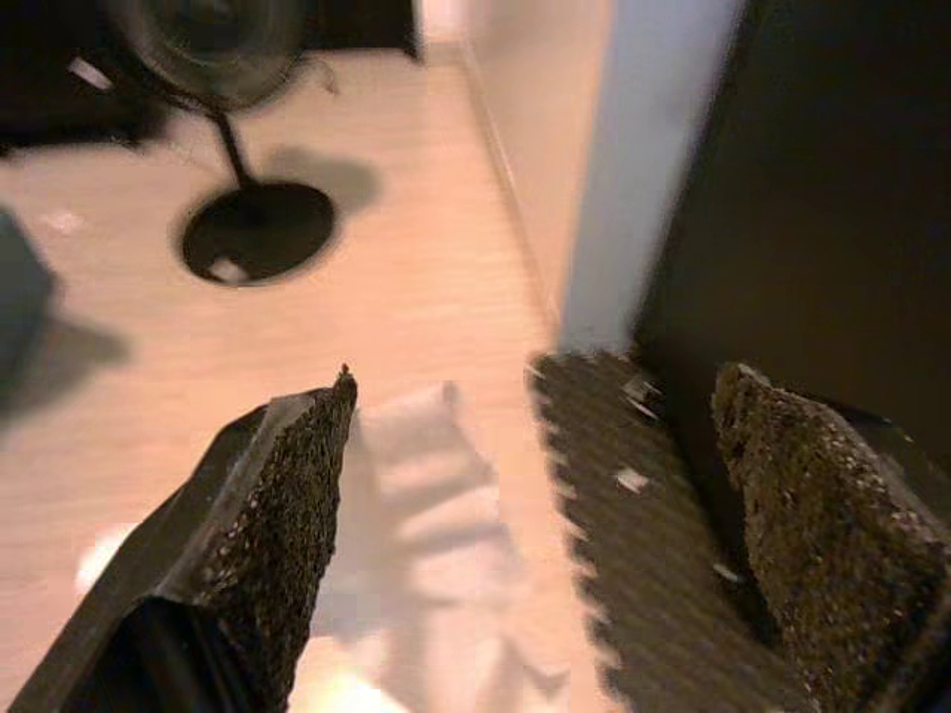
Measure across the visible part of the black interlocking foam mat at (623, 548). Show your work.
Real size ≈ 19.9 cm
Endpoints: (574, 573), (701, 510)
Size in pixels = sqrt((701 - 574)^2 + (573 - 510)^2) = 142 px
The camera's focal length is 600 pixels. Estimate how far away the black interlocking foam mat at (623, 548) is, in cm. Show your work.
Distance = focal length * real size / size in pixels = 600 * 19.9 / 142 = 84.1 cm
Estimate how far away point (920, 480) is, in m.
0.065
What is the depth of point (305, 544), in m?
0.077
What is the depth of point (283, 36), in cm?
91.1
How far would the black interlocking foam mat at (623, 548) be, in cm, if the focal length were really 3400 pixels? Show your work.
Distance = focal length * real size / size in pixels = 3400 * 19.9 / 142 = 476.5 cm
